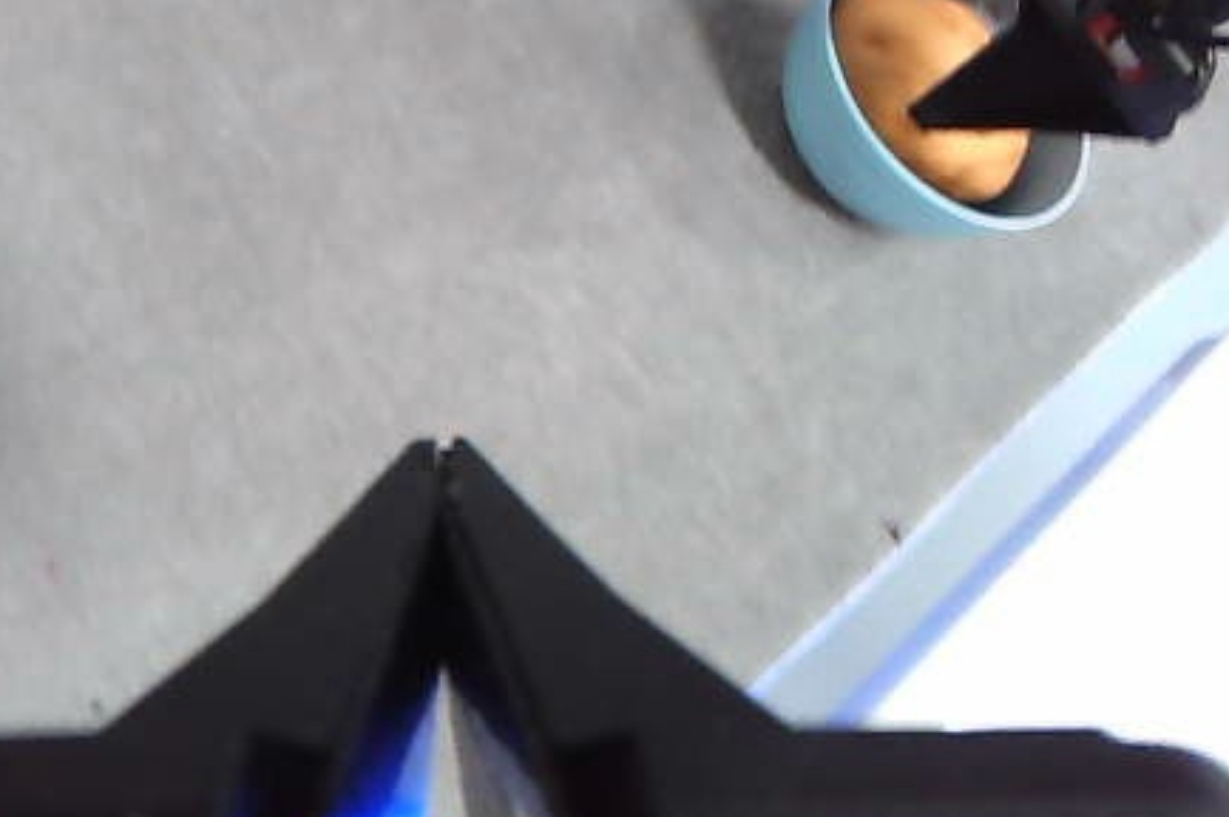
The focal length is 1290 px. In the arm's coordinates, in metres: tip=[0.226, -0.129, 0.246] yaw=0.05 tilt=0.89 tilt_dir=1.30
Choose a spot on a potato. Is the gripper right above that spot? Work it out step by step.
Potato: pixel (906, 35)
Spot straight below the gripper: (101, 750)
Gap right in the picture ≈ 0.262 m
Gap up in the picture ≈ 0.249 m
Picture right, in the arm's axes = (cos(yaw), sin(yaw)) = (cos(0.05), sin(0.05)) = (0.999, 0.050)
Picture up, in the arm's axes = (-sin(yaw), cos(yaw)) = (-0.050, 0.999)
Move = gap right × picture right + gap up × picture up = 0.262 × (0.999, 0.050) + 0.249 × (-0.050, 0.999) = (0.249, 0.262) m
New position = tip + move = (0.226, -0.129) + (0.249, 0.262) = (0.475, 0.133) m
Distance to move = √(0.249² + 0.262²) = 0.361 m
Lined up (within 0.02 m)? 0.361 ≥ 0.02, so no
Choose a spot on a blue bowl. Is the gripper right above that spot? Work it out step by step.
Blue bowl: pixel (855, 165)
Spot straight below the gripper: (101, 750)
Gap right in the picture ≈ 0.237 m
Gap up in the picture ≈ 0.195 m
Picture right, in the arm's axes = (cos(yaw), sin(yaw)) = (cos(0.05), sin(0.05)) = (0.999, 0.050)
Picture up, in the arm's axes = (-sin(yaw), cos(yaw)) = (-0.050, 0.999)
Move = gap right × picture right + gap up × picture up = 0.237 × (0.999, 0.050) + 0.195 × (-0.050, 0.999) = (0.227, 0.207) m
New position = tip + move = (0.226, -0.129) + (0.227, 0.207) = (0.453, 0.078) m
Distance to move = √(0.227² + 0.207²) = 0.307 m
Lined up (within 0.02 m)? 0.307 ≥ 0.02, so no
